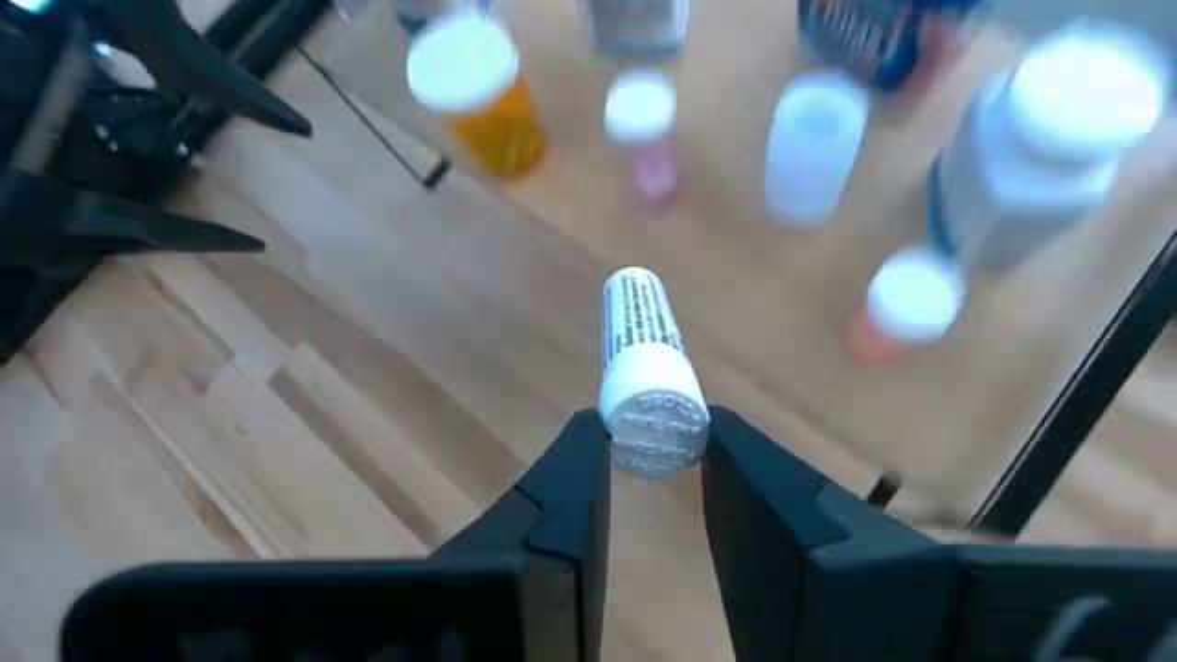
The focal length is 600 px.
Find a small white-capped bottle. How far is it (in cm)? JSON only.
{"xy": [651, 405], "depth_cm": 9.8}
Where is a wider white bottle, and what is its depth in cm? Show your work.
Position in the image: (1027, 166)
Endpoints: (975, 99), (1110, 188)
Apparent span = sqrt((1110 - 975)^2 + (188 - 99)^2) = 162 px
Physical span ≈ 4.9 cm
Depth = focal length * physical span / apparent span = 600 * 4.9 / 162 = 18.1 cm
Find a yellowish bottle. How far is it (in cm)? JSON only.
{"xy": [468, 83], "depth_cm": 23.6}
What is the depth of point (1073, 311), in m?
0.23
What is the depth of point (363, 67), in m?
0.33
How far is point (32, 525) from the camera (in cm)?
46.4
